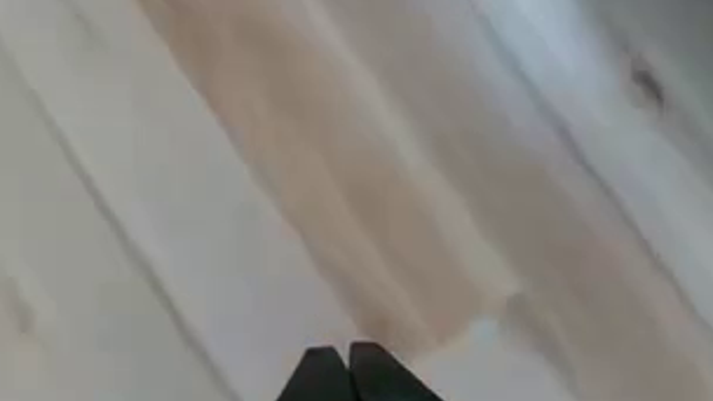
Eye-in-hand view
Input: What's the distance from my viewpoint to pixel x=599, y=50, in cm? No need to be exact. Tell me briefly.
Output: Seen from the camera, pixel x=599, y=50 lies at a depth of 22 centimetres.
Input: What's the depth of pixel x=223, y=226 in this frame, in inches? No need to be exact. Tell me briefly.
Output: From the viewpoint of this photo, pixel x=223, y=226 is 9 inches away.
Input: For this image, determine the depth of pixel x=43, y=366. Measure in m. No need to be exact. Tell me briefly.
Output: In camera coordinates, pixel x=43, y=366 has a depth of 0.24 metres.
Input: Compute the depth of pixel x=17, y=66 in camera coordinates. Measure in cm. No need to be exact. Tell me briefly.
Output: Relative to the camera, pixel x=17, y=66 sits at a depth of 23 centimetres.
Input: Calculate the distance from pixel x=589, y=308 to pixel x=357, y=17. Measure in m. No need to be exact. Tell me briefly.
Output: The segment joining pixel x=589, y=308 and pixel x=357, y=17 has a length of 0.11 metres.
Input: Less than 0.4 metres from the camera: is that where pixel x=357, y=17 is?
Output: yes
